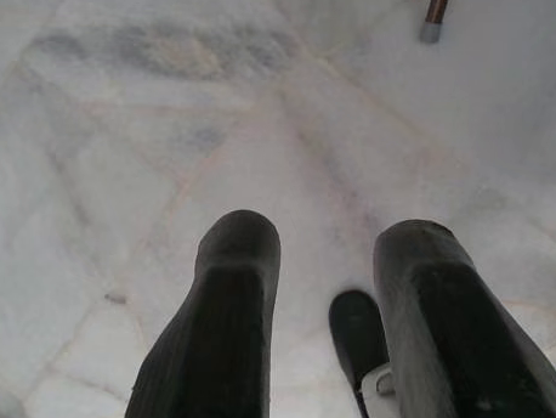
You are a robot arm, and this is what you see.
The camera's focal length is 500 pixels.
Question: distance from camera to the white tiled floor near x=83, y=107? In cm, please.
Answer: about 67.7 cm

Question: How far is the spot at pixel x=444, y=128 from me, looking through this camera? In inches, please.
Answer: about 24.2 in

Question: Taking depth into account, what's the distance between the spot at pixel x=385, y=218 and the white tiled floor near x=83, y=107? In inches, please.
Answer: about 16.8 in

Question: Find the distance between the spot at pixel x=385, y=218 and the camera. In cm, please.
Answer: about 61.7 cm

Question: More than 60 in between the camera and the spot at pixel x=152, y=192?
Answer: no

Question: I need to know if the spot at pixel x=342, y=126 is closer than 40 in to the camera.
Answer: yes

